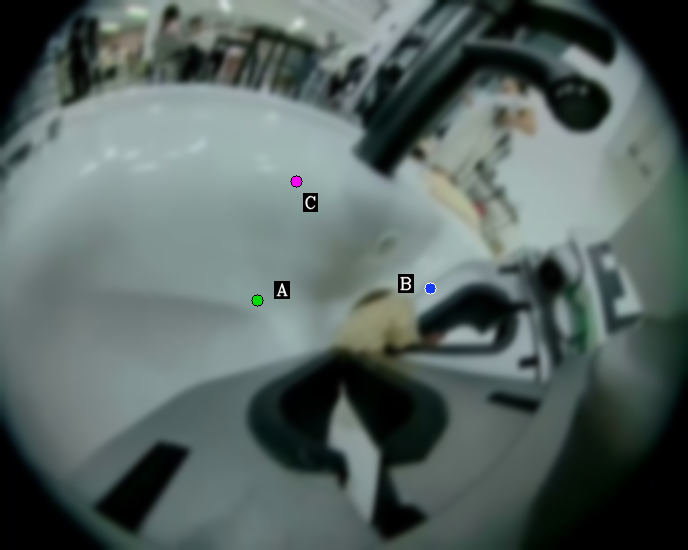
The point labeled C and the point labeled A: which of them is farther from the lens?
the point labeled A

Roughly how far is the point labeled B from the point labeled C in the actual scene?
11.9 cm

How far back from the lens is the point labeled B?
11.7 cm

